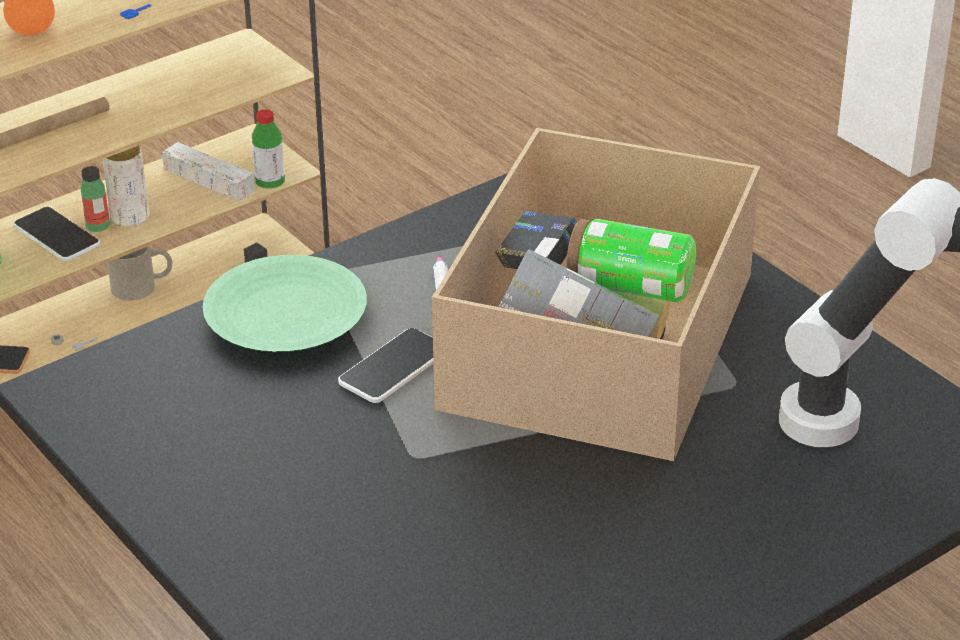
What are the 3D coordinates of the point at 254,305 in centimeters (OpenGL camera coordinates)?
(-29.3, 1.9, -265.7)

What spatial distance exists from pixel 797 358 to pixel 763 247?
1507mm

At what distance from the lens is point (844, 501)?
235.1cm

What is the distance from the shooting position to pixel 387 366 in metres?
2.545

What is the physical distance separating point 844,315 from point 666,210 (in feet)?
1.415

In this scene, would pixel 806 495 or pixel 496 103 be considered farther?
pixel 496 103

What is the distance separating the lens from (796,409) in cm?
243.1

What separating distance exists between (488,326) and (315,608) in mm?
395

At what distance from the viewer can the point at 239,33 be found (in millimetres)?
3702

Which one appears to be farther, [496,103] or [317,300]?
[496,103]

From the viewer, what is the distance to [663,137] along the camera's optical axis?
13.728ft

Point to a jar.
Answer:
(633, 259)

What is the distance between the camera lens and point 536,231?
2.524 metres

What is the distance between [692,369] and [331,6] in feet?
8.009

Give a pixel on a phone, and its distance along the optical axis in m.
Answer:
(390, 366), 2.545 m

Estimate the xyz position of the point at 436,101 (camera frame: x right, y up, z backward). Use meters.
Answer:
(-0.092, 0.461, -4.307)

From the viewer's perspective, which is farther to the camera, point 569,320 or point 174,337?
point 174,337

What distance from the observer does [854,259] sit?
3830 millimetres

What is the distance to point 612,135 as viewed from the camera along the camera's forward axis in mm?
4192
